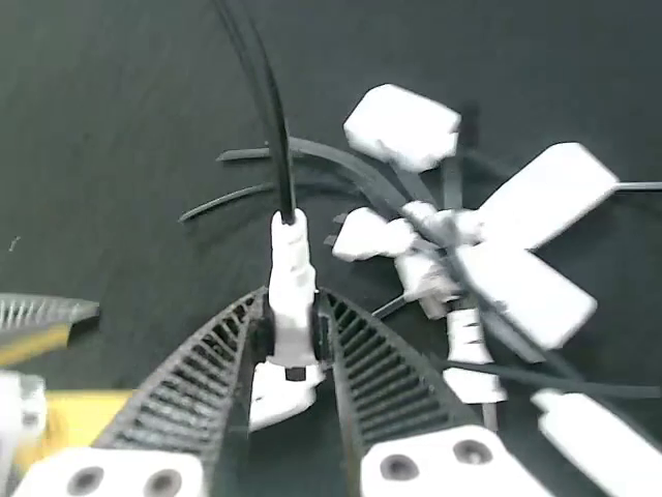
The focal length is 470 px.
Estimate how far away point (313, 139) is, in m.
0.285
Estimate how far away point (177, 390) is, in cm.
9.5
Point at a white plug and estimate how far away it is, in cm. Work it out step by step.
Position in the image: (293, 273)
Opposite edges: (269, 288), (315, 288)
Apparent size = 315 - 269 = 46 px
Real size ≈ 1.3 cm
Distance = focal length · real size / apparent size = 470 · 1.3 / 46 = 13.3 cm
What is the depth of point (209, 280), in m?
0.263
